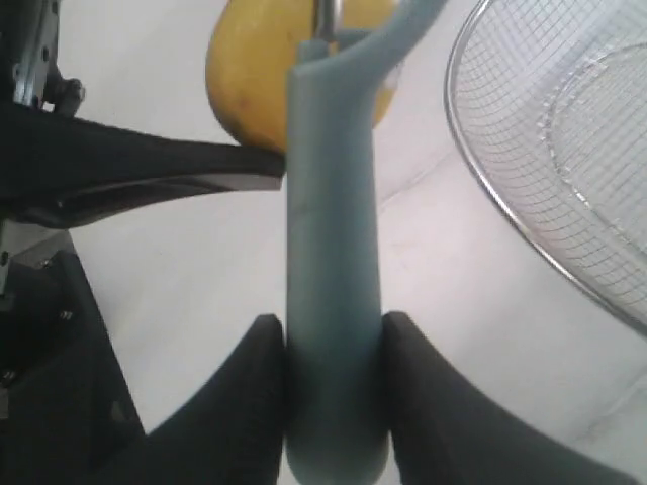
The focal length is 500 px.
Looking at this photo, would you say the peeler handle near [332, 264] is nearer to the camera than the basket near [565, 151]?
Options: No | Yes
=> Yes
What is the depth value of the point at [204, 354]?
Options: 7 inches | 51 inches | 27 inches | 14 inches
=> 14 inches
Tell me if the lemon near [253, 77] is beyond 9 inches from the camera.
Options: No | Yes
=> No
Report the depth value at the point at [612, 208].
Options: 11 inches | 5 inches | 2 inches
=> 11 inches
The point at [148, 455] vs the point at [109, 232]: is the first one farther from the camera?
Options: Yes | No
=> No
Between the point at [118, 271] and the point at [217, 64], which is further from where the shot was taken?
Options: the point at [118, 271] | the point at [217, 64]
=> the point at [118, 271]
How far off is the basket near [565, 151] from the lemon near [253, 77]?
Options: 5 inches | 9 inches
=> 9 inches
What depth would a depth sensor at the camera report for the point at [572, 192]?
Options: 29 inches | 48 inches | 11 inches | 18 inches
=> 11 inches
